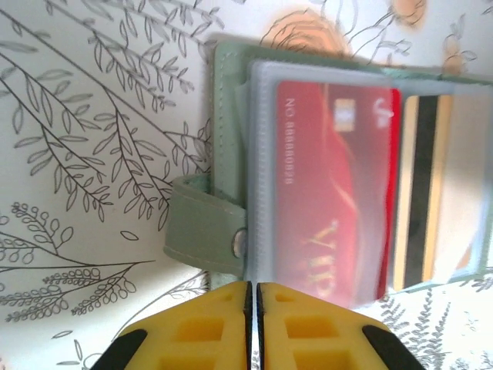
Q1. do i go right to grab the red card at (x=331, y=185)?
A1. Yes.

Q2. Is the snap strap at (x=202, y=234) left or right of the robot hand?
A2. Left.

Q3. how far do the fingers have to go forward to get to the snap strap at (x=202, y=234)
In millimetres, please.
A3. 6 millimetres.

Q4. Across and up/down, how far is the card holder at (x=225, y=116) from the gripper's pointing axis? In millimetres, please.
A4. 10 millimetres to the left, then 49 millimetres up.

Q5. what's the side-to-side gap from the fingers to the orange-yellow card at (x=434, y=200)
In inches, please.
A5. 3.2 inches to the right.

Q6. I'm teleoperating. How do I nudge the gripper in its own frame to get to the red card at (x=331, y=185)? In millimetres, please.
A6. 26 millimetres to the right, then 27 millimetres up, then 23 millimetres forward.

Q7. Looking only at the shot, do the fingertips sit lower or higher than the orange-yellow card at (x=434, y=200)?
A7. Lower.

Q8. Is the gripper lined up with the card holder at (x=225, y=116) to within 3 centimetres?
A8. No.

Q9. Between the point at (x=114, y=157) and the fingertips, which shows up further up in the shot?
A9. The point at (x=114, y=157).

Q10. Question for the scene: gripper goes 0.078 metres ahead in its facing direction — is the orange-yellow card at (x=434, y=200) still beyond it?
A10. No.

